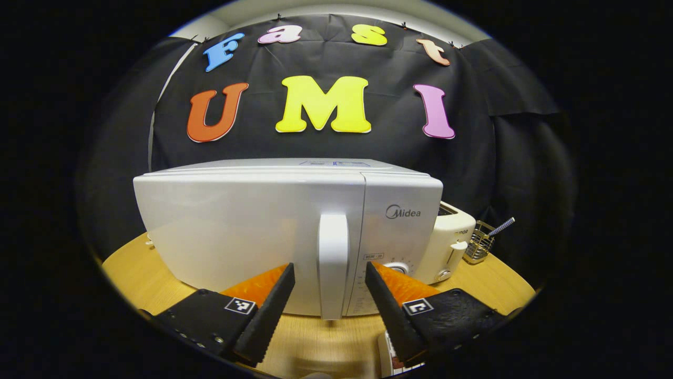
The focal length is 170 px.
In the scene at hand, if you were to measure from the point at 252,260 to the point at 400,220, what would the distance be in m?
0.147

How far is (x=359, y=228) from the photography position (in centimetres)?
13.4

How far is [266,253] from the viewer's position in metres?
0.138

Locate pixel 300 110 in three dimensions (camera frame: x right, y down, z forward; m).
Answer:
(-0.121, -0.332, 0.529)

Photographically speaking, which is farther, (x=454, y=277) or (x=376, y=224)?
(x=454, y=277)

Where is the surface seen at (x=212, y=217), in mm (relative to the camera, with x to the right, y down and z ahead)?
(-118, 28, 129)

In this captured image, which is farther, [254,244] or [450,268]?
[450,268]

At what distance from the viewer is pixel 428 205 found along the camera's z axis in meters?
0.129

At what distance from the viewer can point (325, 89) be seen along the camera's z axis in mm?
524

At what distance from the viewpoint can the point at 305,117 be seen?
537mm

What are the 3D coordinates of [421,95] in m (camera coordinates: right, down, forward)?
(0.368, -0.463, 0.520)

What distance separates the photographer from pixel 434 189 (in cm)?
12.5

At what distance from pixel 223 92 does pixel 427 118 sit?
2.811 feet

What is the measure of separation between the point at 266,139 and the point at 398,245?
56.0cm

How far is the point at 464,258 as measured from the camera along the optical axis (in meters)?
0.294

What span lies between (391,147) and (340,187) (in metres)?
0.510

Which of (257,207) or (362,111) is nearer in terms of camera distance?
(257,207)

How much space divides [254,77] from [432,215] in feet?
2.554

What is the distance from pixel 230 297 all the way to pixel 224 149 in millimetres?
619

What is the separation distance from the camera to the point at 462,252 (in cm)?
20.9

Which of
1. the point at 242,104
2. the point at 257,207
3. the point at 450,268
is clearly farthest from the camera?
the point at 242,104

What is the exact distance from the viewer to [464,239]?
20.5 cm

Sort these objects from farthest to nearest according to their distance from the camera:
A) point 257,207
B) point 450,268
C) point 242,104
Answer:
point 242,104, point 450,268, point 257,207
